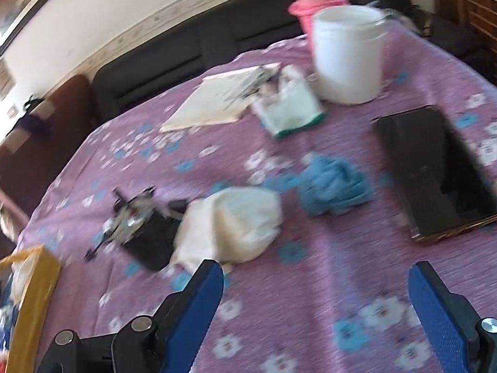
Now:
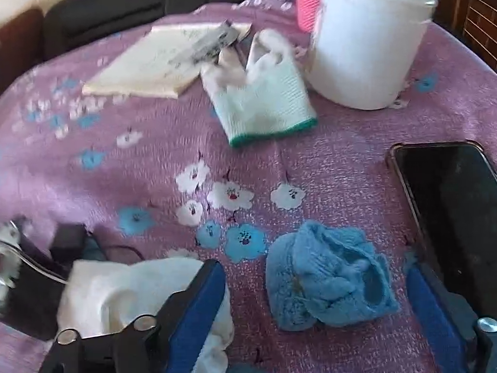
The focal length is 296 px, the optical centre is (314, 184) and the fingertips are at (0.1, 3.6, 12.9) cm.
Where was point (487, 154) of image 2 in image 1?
[441, 110]
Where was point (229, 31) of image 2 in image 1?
[264, 71]
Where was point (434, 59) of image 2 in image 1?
[405, 58]
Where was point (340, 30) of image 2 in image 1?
[328, 58]
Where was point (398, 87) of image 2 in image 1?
[378, 84]
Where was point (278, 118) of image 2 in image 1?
[301, 117]
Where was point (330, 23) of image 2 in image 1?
[321, 55]
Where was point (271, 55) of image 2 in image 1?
[292, 81]
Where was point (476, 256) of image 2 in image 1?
[425, 166]
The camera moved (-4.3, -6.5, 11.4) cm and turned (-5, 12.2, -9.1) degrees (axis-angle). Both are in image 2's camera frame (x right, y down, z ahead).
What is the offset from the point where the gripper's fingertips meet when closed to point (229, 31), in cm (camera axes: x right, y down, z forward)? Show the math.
In image 1: (264, 71)
Lens distortion: too large to triangulate
Estimated depth ≈ 27.4 cm
Right of the camera ≈ -9.0 cm
Down from the camera ≈ -16.3 cm
From the fingertips = (right, down, depth) − fingertips = (-9.0, -16.3, 27.4) − (0.1, 3.6, 12.9) = (-9.1, -19.9, 14.5) cm
Would the fingertips close on that exact spot? no
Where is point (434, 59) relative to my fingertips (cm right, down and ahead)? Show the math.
In image 1: (405, 58)
Lens distortion: noticeable, but triangulation still works here
Without the rotation = (405, 58) rotated by (5, -12.2, 9.1) degrees = (362, 45)
Shift in x = 362 − 434 = -72 px
Pixels from centre = 362 − 314 = 48 px
Depth = (focal length × move right − pixels from centre × move ahead) / shift = (296 × (-4.3) − 48 × 11.4) / (-72) = (-1272.8 − 547.2) / (-72) = -1820 / (-72) = 25.3 cm
Right of the camera ≈ 11.6 cm
Down from the camera ≈ -12.2 cm
From the fingertips = (right, down, depth) − fingertips = (11.6, -12.2, 25.3) − (0.1, 3.6, 12.9) = (11.5, -15.8, 12.4) cm
Would the fingertips close on that exact spot? no
